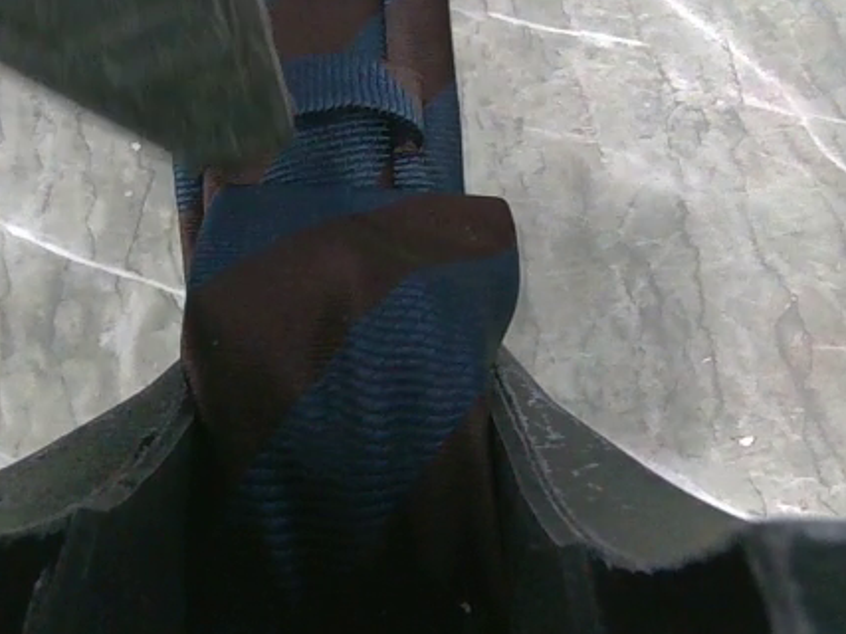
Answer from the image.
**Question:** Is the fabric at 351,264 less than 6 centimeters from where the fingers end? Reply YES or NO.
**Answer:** YES

